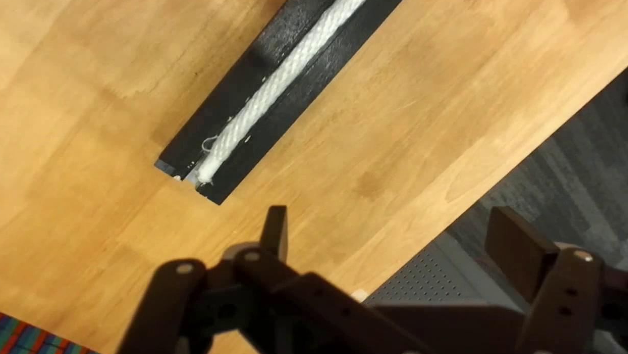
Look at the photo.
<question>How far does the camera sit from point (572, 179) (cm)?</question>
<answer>145cm.</answer>
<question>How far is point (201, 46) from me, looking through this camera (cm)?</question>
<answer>34cm.</answer>
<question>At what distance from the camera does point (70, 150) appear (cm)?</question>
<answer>35cm.</answer>
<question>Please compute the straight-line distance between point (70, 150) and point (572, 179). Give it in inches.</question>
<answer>65in.</answer>
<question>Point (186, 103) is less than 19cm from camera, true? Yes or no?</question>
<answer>No.</answer>
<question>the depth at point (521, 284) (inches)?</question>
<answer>5in.</answer>
